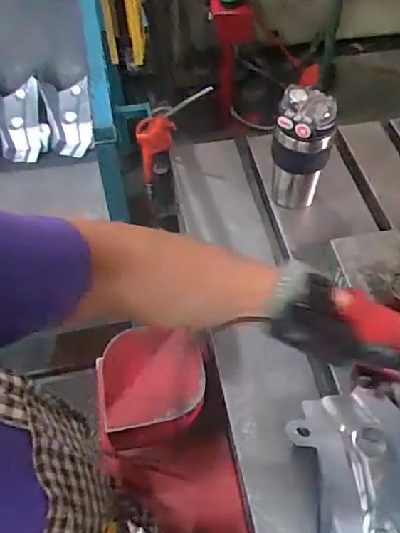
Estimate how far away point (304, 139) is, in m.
0.686
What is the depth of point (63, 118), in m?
1.274
